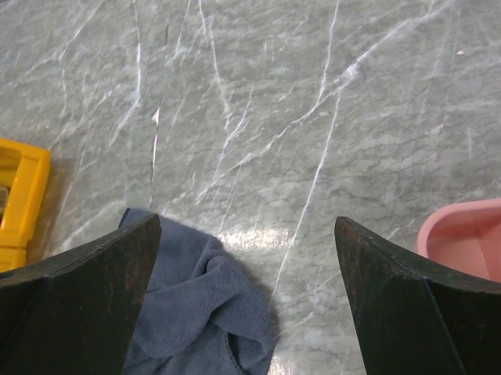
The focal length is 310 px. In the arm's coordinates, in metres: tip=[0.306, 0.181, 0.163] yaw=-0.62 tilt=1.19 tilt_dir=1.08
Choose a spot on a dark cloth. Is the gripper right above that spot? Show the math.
Dark cloth: pixel (204, 323)
Going straight down, the gripper lands at: (301, 250)
Offset right in the picture ≈ -0.080 m
Offset up in the picture ≈ -0.062 m
Picture right, in the arm's axes = (cos(yaw), sin(yaw)) = (cos(-0.62), sin(-0.62)) = (0.814, -0.581)
Picture up, in the arm's axes = (-sin(yaw), cos(yaw)) = (0.581, 0.814)
Move = offset right · picture right + offset up · picture up = -0.080 · (0.814, -0.581) + (-0.062) · (0.581, 0.814) = (-0.101, -0.004) m
Goal = tip + move = (0.306, 0.181) + (-0.101, -0.004) = (0.205, 0.177) m
Length of the move = √((-0.101)² + (-0.004)²) = 0.101 m
Lined up (within 0.02 m)? 0.101 ≥ 0.02, so no
